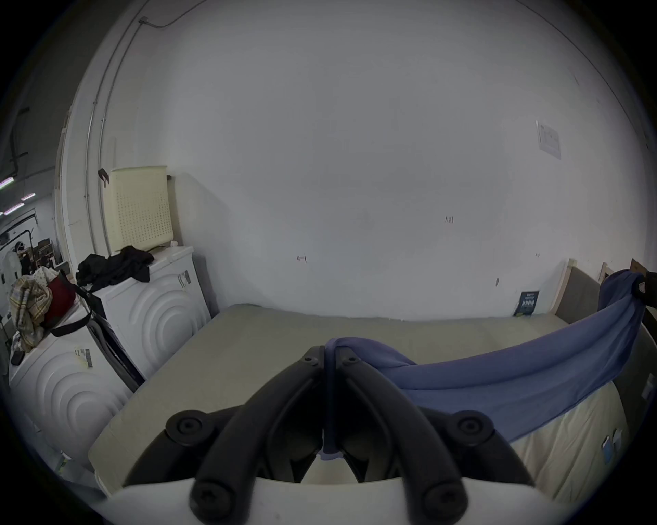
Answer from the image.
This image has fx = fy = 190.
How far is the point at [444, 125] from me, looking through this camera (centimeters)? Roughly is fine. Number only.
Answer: 56
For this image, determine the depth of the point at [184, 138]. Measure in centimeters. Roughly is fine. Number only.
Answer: 78
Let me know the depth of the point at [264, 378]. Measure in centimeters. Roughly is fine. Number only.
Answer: 54
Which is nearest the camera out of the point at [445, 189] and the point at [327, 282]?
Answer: point at [445, 189]
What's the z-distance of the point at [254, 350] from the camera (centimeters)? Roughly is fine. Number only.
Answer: 66
